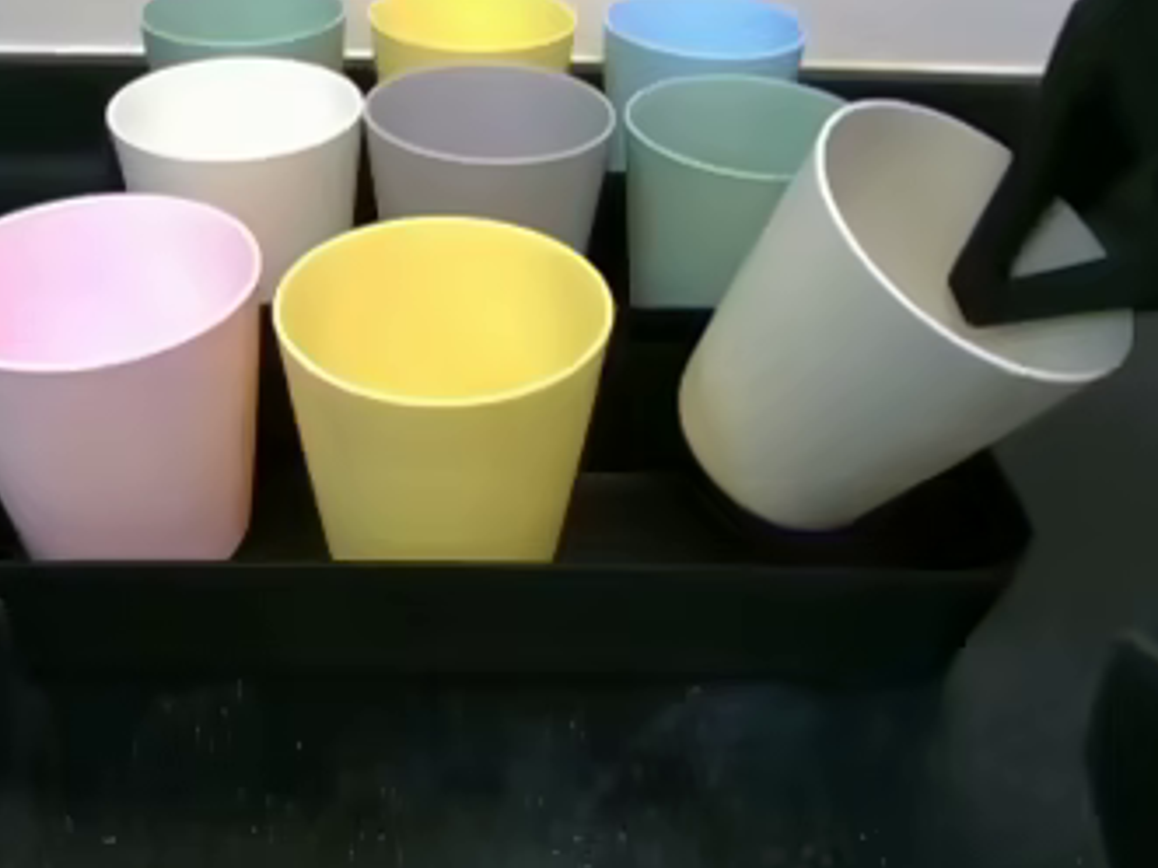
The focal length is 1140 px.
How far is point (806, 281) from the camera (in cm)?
23.4
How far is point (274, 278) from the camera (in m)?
0.349
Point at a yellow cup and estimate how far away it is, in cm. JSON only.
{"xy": [442, 309], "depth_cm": 29.1}
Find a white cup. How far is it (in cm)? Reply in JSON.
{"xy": [848, 383], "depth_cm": 23.3}
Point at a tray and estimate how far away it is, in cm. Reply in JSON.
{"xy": [683, 589], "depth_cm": 25.5}
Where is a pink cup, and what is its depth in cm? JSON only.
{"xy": [85, 320], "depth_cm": 29.5}
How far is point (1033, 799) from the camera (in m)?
0.251
